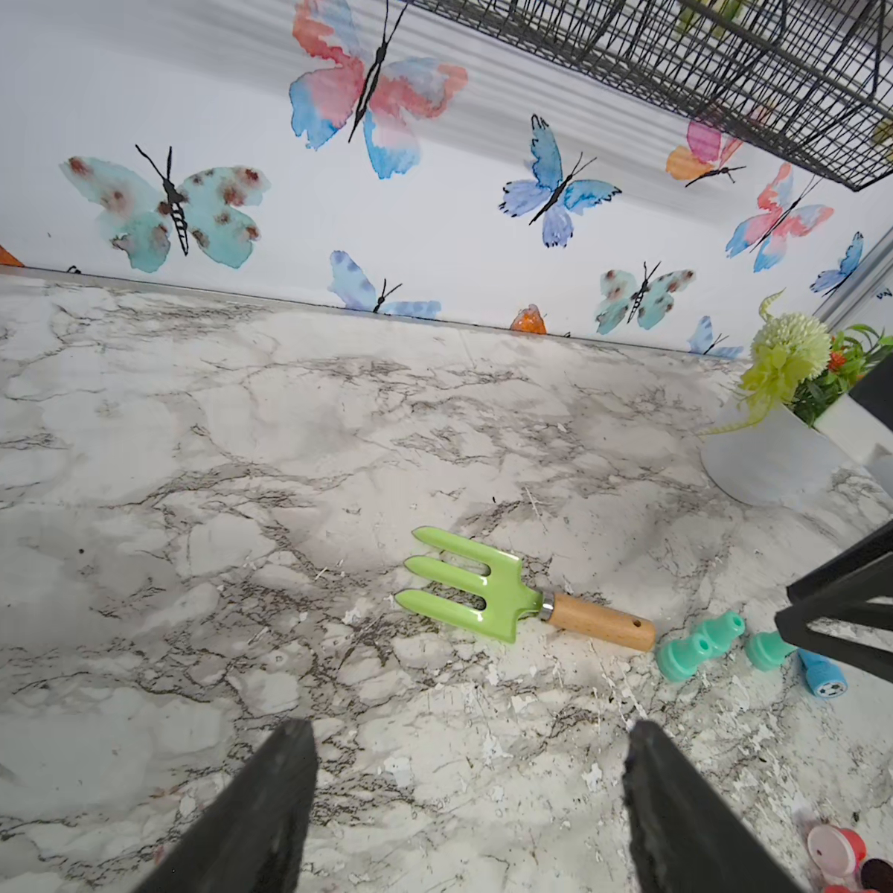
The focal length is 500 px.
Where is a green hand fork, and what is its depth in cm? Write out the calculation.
Location: (498, 587)
Opposite edges: (404, 562), (651, 647)
Size in pixels = sqrt((651 - 404)^2 + (647 - 562)^2) = 261 px
Real size: about 19.0 cm
Depth = focal length * real size / size in pixels = 500 * 19.0 / 261 = 36.4 cm
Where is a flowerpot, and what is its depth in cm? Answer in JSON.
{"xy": [772, 460], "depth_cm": 50.3}
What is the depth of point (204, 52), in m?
0.367
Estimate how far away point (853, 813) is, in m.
0.366
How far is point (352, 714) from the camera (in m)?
0.293
